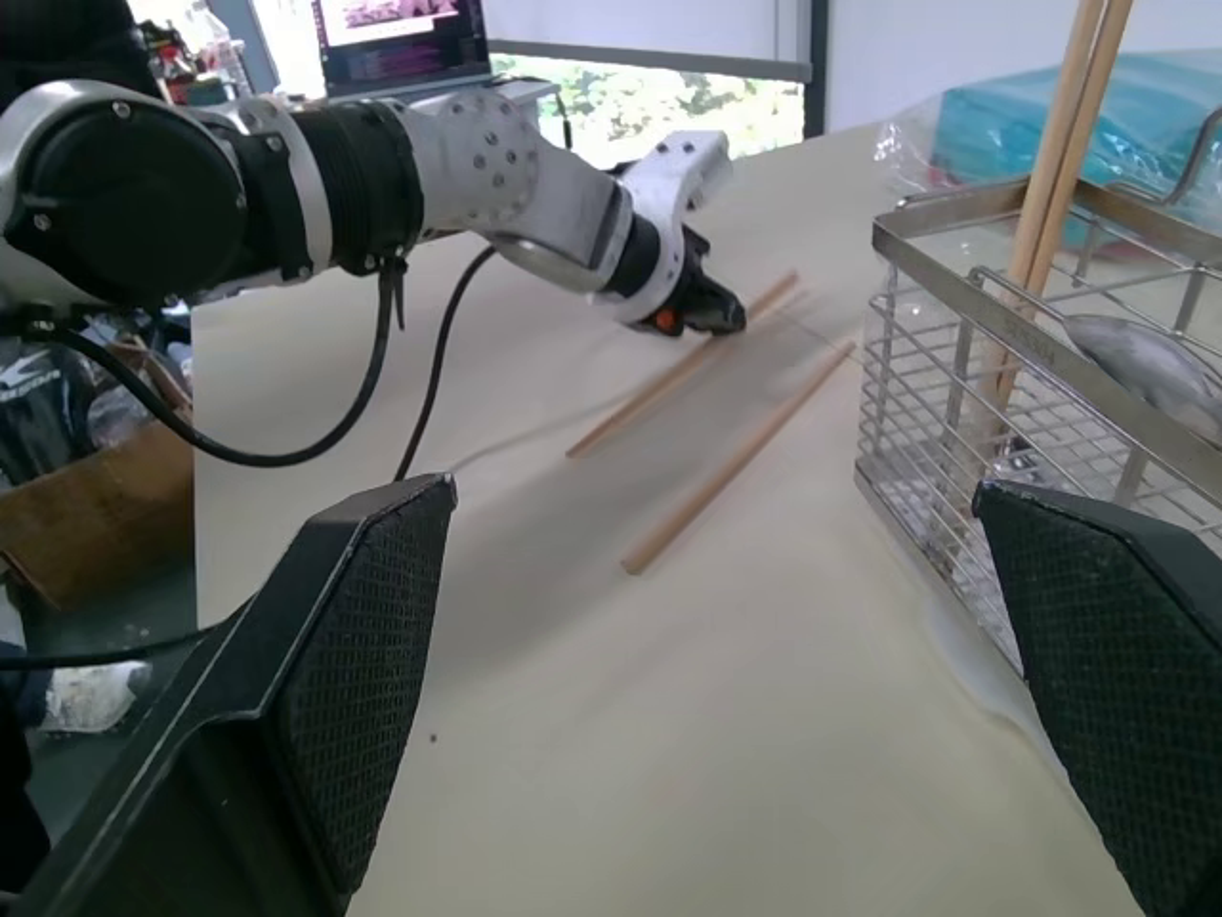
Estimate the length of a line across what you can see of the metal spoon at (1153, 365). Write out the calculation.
Real span: about 1.6 cm
Edges: (1135, 396), (1170, 339)
Apparent span = sqrt((1170 - 1135)^2 + (396 - 339)^2) = 67 px
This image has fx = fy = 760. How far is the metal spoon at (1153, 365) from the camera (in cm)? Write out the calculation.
Distance = focal length * real span / apparent span = 760 * 1.6 / 67 = 18.1 cm
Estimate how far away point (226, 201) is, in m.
0.238
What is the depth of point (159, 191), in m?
0.225
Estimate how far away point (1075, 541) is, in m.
0.081
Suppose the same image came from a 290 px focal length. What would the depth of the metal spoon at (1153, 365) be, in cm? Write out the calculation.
Distance = focal length * real span / apparent span = 290 * 1.6 / 67 = 6.9 cm
